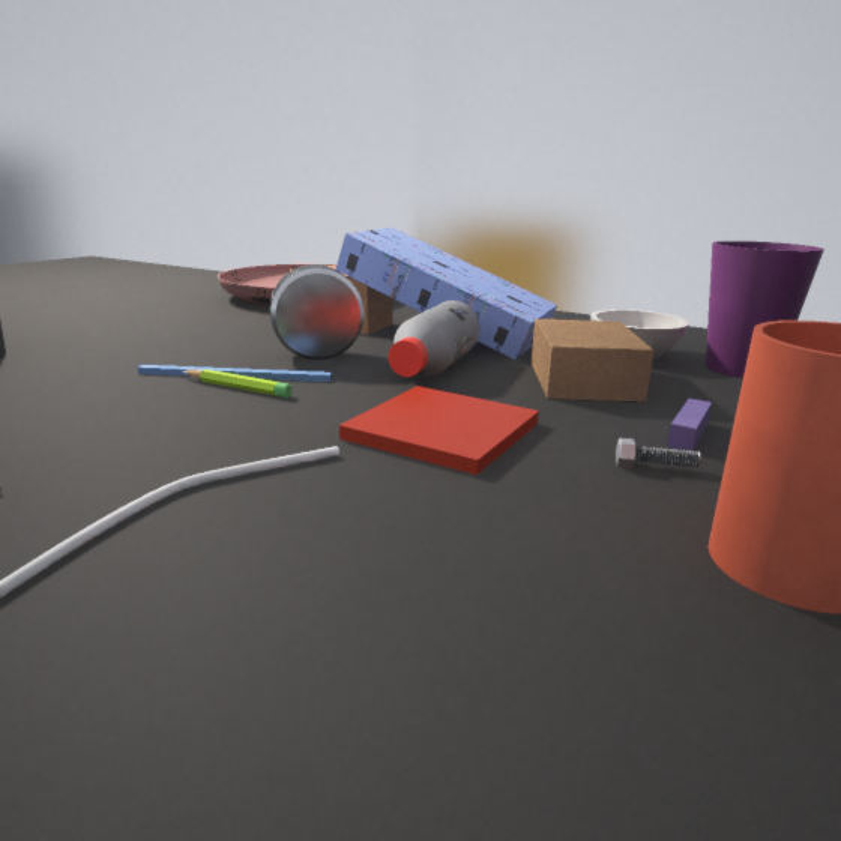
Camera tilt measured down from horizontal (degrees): 21
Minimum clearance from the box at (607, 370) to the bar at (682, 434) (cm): 4
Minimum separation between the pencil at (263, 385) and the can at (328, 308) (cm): 8
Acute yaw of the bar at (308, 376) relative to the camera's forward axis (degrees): 87
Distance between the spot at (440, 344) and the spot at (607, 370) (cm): 13
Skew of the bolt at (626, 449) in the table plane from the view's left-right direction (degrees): 10
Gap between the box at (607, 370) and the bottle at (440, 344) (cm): 5
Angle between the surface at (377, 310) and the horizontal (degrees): 90
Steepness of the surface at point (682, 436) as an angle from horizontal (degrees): 90
